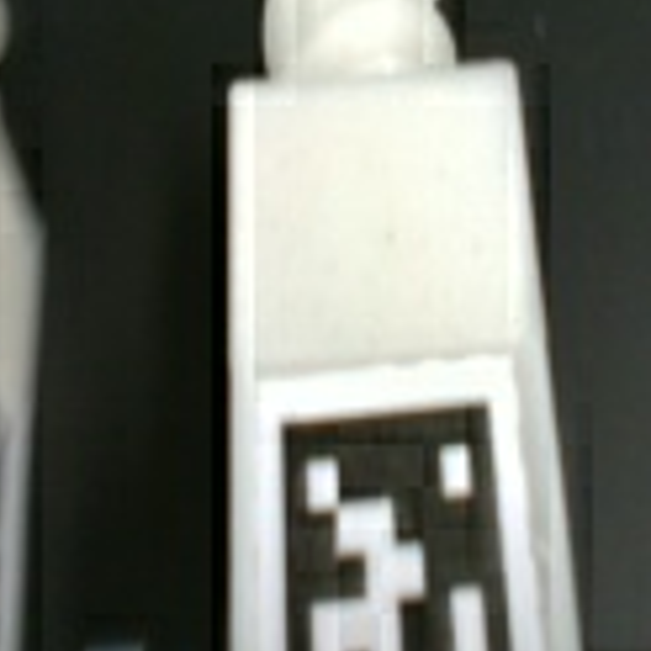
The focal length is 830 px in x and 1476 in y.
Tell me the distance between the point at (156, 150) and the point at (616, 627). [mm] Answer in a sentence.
It's about 81 mm.
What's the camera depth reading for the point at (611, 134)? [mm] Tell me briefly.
Estimated at 137 mm.
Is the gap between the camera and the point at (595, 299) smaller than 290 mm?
Yes
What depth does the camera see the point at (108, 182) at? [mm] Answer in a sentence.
I'd say 134 mm.
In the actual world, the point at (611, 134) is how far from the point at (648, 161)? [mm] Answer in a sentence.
That's roughly 6 mm.
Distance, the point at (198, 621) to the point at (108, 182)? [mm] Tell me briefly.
Approximately 43 mm.
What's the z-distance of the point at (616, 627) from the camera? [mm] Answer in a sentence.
It's roughly 120 mm from the lens.
